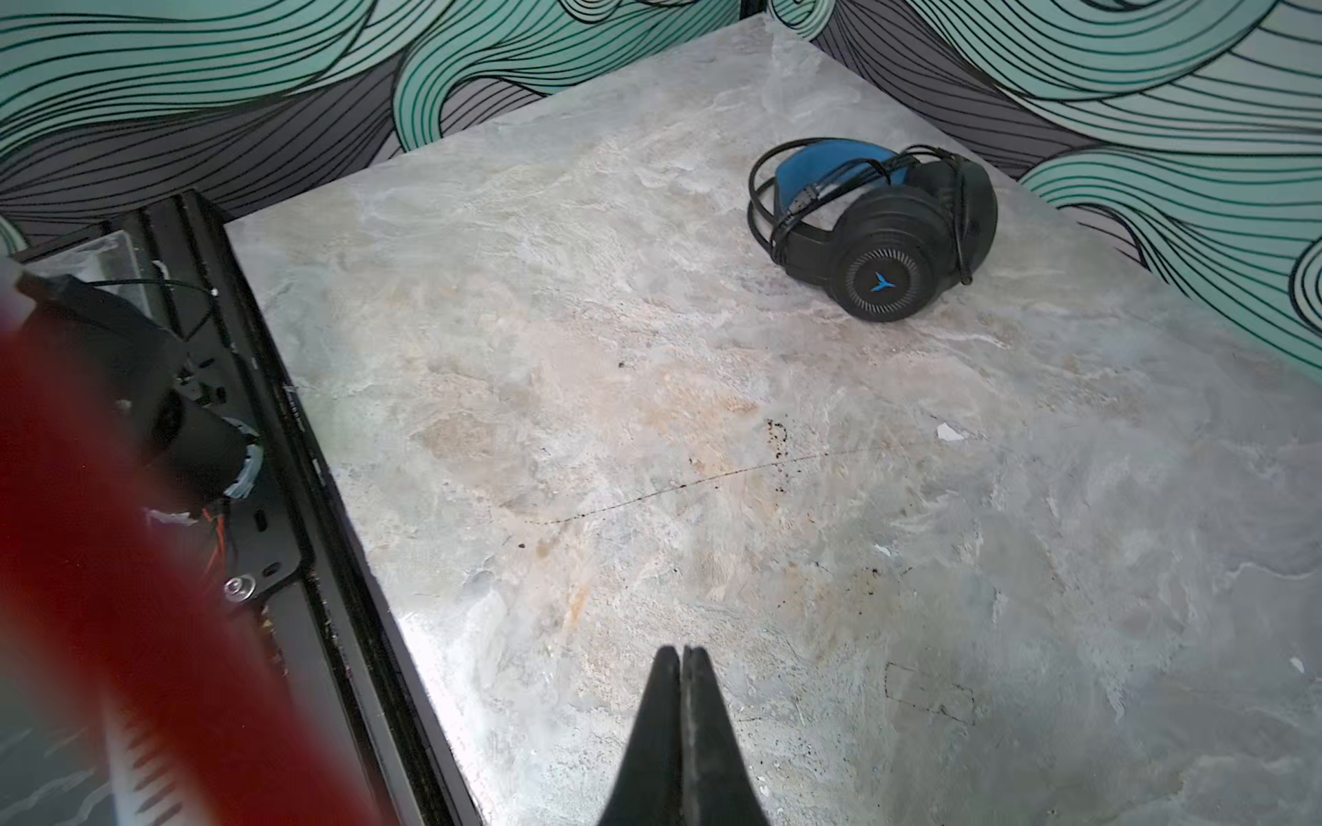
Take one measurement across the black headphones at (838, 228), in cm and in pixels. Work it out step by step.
Physical size ~ 21.6 cm
Edge pixels: (747, 222), (992, 239)
Apparent size = sqrt((992 - 747)**2 + (239 - 222)**2) = 246 px
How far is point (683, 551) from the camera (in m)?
0.326
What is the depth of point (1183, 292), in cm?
47.2
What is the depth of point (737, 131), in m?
0.544
